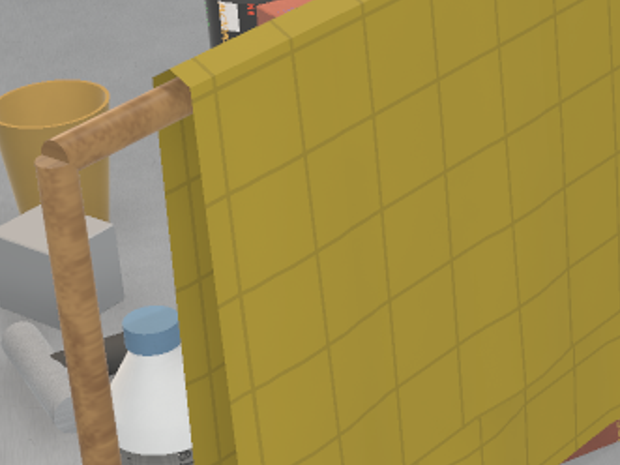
the point at 128,390 / the point at 373,113 distance (cm) ... 42.6
Distance (the point at 133,342, the point at 32,261) (cm) ... 32.9
the point at 32,261 distance to camera (cm) ... 129.7
depth reading for the point at 128,390 (cm) ... 99.4
camera depth of the point at 220,364 (cm) ... 60.2
the point at 398,415 / the point at 220,364 distance (cm) ... 7.8
depth of the point at 133,342 (cm) ... 98.6
